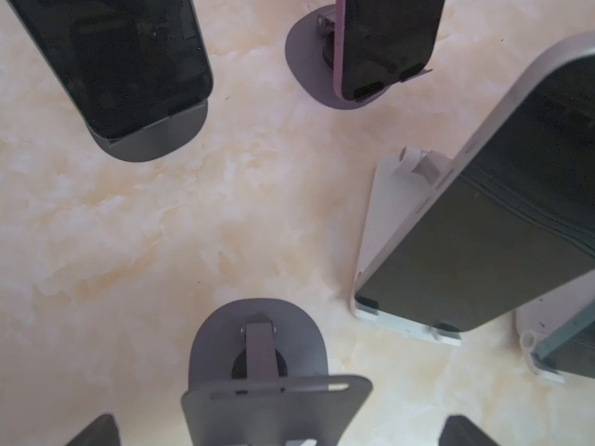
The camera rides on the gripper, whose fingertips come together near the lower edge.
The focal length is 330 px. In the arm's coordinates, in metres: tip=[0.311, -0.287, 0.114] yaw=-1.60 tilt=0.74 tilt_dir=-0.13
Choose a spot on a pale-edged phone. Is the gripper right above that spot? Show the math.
Pale-edged phone: at (537, 205)
Where the gripper would land: (271, 423)
Error right in the image ≈ 0.087 m
Error up in the image ≈ 0.064 m
Image right, in the arm's axes = (cos(yaw), sin(yaw)) = (cos(-1.60), sin(-1.60)) = (-0.029, -1.000)
Image up, in the arm's axes = (-sin(yaw), cos(yaw)) = (1.000, -0.029)
Move = error right × image right + error up × image up = 0.087 × (-0.029, -1.000) + 0.064 × (1.000, -0.029) = (0.061, -0.089) m
Goal = tip + move = (0.311, -0.287) + (0.061, -0.089) = (0.372, -0.376) m
Length of the move = √(0.061² + (-0.089)²) = 0.108 m
Lined up (within 0.02 m)? 0.108 ≥ 0.02, so no
